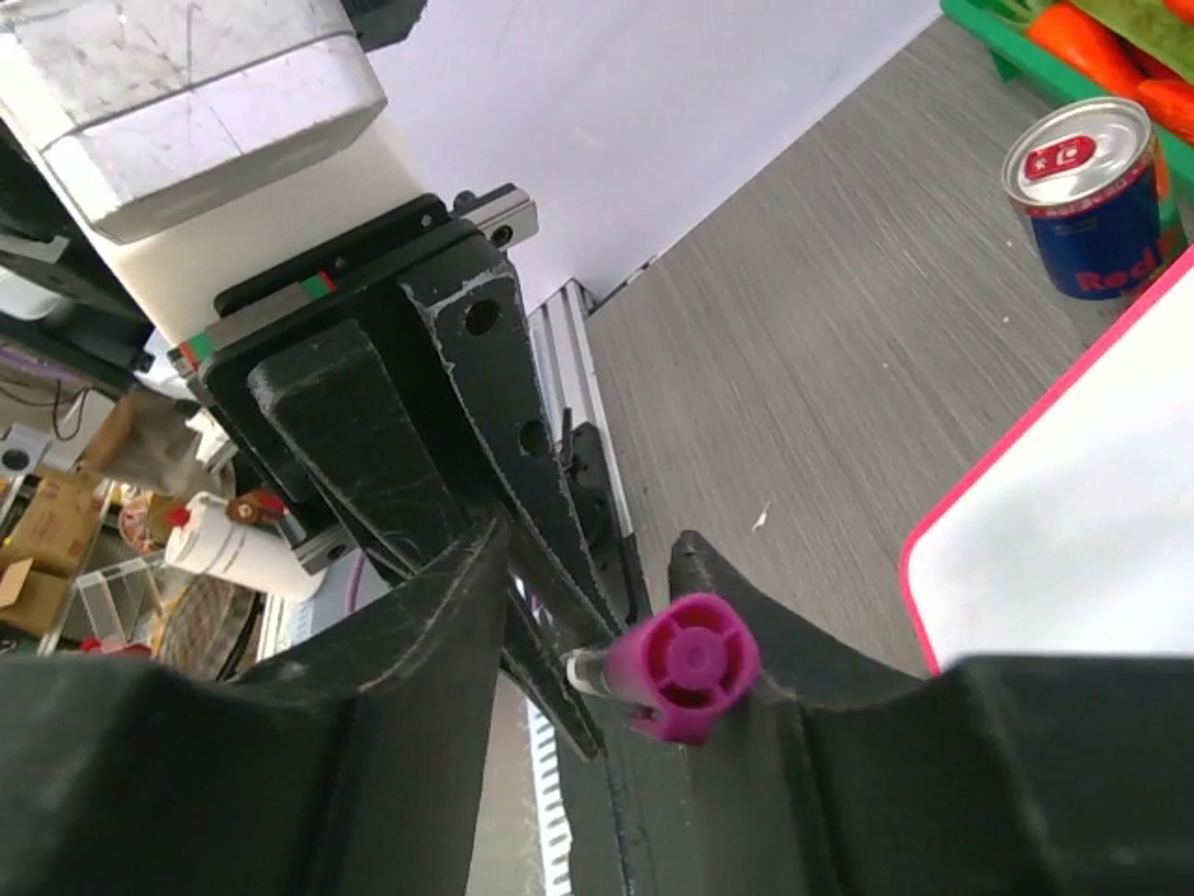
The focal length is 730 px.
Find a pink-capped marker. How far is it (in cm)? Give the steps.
Pixel: (681, 667)
Edges: (644, 623), (702, 741)
Apparent size = √((702 − 644)² + (741 − 623)²) = 131 px
True size ≈ 1.6 cm
Depth = focal length × true size ÷ apparent size = 730 × 1.6 ÷ 131 = 8.9 cm
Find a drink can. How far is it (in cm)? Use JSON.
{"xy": [1084, 172], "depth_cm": 28.1}
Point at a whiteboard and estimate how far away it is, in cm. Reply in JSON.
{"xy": [627, 111], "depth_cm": 64.7}
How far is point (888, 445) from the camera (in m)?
0.438
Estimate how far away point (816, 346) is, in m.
0.511
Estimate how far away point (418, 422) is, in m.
0.155
